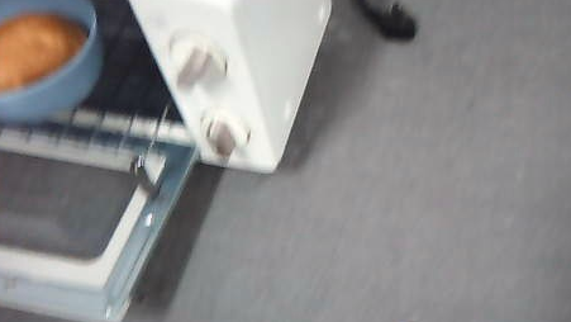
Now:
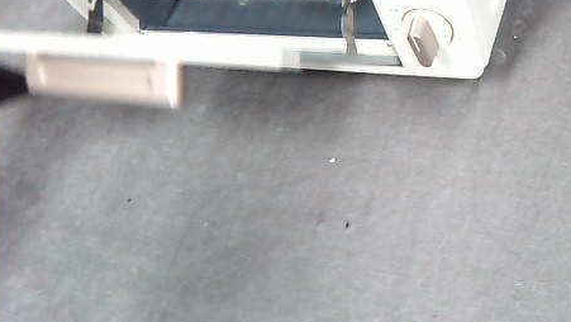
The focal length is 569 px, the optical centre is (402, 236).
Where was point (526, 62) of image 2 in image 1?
[317, 159]
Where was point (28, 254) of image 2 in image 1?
out of view
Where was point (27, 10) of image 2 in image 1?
out of view
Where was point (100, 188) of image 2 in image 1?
out of view
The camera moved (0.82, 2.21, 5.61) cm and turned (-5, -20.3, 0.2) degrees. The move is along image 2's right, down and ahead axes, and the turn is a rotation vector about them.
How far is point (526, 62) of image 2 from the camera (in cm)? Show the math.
In image 1: (317, 159)
Lens distortion: small
With the camera's turn undone = (317, 159) rotated by (5, 20.3, -0.2) degrees = (521, 106)
Parallax in y = 106 − 62 = 44 px
Pixels from centre = 106 − 236 = -130 px
Depth = (focal length × move down − pixels from centre × move ahead) ÷ parallax = (569 × 2.21 − (-130) × 5.61) ÷ 44 = (1257.49 − (-729.3)) ÷ 44 = 1986.79 ÷ 44 = 45.2 cm
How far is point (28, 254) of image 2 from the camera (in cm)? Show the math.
In image 1: out of view, so can't triangulate
Depth ≈ 52.2 cm
